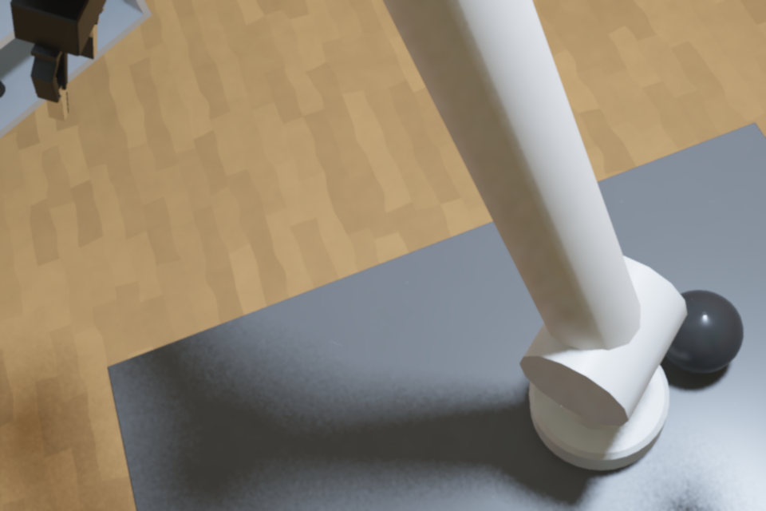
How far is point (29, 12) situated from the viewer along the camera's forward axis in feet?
2.449

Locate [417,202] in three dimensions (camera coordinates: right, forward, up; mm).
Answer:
(70, 1977, 107)

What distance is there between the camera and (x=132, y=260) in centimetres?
202.0

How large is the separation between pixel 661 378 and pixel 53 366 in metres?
1.453

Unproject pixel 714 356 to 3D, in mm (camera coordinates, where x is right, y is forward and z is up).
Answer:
(255, 755, -78)

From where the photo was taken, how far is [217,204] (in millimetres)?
2054

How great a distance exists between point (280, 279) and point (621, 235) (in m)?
1.148

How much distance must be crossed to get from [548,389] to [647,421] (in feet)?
0.364

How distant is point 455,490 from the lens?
0.787 metres

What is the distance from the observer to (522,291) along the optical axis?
86.2cm

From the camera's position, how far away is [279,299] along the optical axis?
1921 millimetres

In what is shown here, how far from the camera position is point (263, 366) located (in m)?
0.867

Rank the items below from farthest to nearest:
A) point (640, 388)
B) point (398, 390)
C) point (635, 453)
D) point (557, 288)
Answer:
point (398, 390) → point (635, 453) → point (640, 388) → point (557, 288)

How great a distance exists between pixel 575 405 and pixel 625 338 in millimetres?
75

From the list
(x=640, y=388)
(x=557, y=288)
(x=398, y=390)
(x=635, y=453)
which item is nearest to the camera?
(x=557, y=288)

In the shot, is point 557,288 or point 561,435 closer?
point 557,288

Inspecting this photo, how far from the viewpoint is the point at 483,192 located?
536 millimetres

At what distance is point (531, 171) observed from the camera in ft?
1.655

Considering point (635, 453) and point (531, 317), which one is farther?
point (531, 317)

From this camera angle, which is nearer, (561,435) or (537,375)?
(537,375)

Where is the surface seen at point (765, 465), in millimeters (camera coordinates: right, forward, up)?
(296, 758, -162)

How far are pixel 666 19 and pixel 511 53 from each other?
70.28 inches

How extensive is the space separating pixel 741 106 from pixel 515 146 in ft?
5.348
